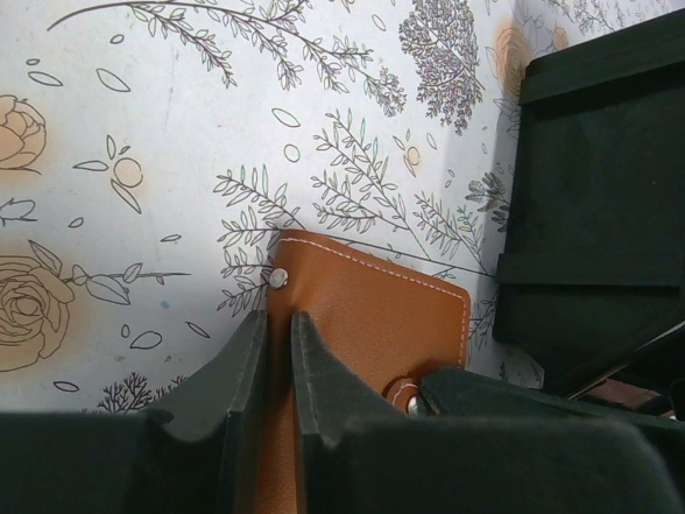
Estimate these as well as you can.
Is the spot at <99, 39> nearer to the camera than the spot at <265, 258>, or the other way round?
[1] the spot at <99, 39>
[2] the spot at <265, 258>
[1]
I wonder if the spot at <241, 128> is further away from the camera than the spot at <0, 16>.
[1] Yes
[2] No
[1]
Is the spot at <141, 403> at less than 20 cm from the camera?
[1] No
[2] Yes
[2]
